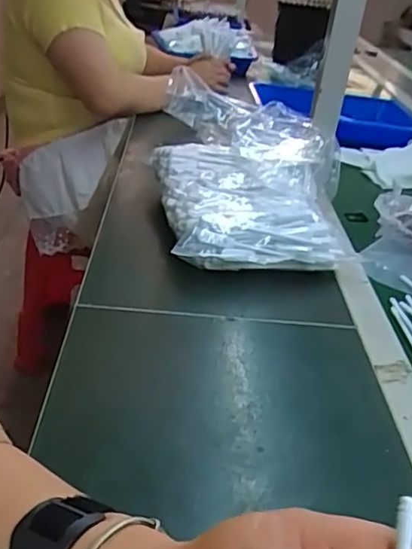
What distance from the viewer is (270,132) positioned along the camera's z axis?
2.935ft

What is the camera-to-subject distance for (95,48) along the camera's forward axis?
1.246 metres

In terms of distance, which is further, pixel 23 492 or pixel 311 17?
pixel 311 17

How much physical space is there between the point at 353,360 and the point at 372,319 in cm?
8.1

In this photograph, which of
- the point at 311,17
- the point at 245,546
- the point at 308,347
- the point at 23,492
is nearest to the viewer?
the point at 245,546

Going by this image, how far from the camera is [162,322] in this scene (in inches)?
23.15

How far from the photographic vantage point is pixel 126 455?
1.453 feet

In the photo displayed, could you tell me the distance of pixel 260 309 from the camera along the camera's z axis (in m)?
0.630

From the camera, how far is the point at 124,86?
1275mm

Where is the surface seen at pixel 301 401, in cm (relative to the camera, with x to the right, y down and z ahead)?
(8.5, 11.2, 50.3)

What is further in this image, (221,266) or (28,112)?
(28,112)

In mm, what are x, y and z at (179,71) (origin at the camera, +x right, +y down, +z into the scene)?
(-54, -406, 1214)

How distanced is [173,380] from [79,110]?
37.39 inches

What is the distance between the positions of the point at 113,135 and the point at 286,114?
2.032ft

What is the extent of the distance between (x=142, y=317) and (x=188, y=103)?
2.353ft

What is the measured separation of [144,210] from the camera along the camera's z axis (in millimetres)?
843

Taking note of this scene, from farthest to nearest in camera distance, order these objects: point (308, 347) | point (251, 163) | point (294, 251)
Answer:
1. point (251, 163)
2. point (294, 251)
3. point (308, 347)

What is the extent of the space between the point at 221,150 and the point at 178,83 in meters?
0.382

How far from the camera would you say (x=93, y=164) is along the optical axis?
4.524 ft

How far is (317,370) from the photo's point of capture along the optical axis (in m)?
0.546

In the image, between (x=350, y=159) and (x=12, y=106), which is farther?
(x=12, y=106)

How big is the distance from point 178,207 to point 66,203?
71.9 cm

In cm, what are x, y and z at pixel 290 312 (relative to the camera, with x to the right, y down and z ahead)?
(9.2, 4.2, 63.1)
